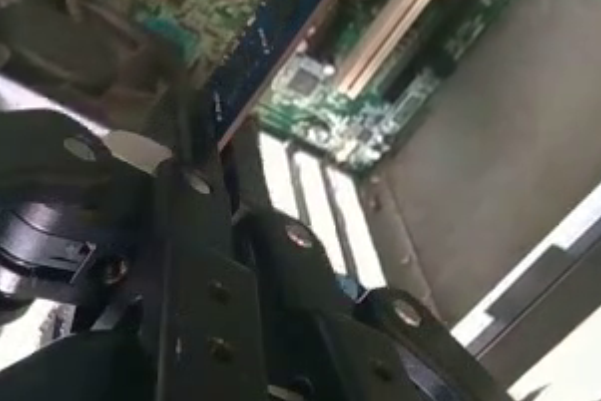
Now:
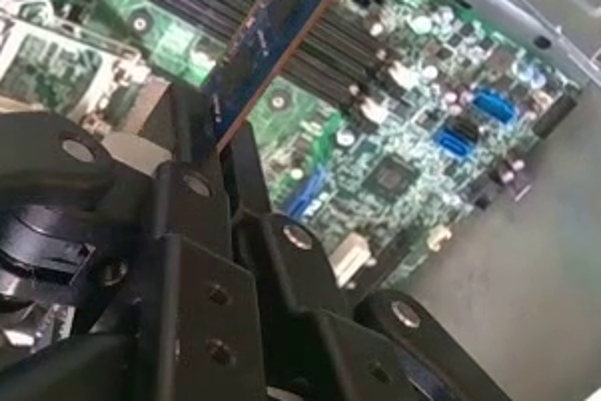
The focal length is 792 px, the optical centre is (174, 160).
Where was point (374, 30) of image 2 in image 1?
out of view
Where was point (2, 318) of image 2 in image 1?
on the gripper
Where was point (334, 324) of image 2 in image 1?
on the gripper
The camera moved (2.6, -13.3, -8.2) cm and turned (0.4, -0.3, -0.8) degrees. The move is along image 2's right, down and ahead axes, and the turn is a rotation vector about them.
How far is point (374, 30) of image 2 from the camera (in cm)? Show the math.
In image 1: out of view, so can't triangulate
Depth: about 34.2 cm
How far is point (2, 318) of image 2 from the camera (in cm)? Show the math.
In image 1: it moves with the camera, so can't triangulate
Depth: about 10.5 cm
